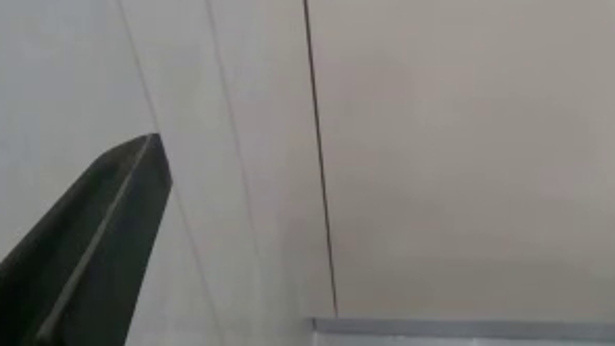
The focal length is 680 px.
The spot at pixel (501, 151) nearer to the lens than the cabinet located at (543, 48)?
no
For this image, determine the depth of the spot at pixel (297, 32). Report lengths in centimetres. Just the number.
47.3
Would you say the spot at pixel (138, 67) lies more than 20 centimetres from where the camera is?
yes
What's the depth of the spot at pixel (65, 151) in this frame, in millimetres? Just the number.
216
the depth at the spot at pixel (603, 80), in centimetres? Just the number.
48.5
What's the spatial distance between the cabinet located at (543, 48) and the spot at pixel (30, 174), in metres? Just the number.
0.376
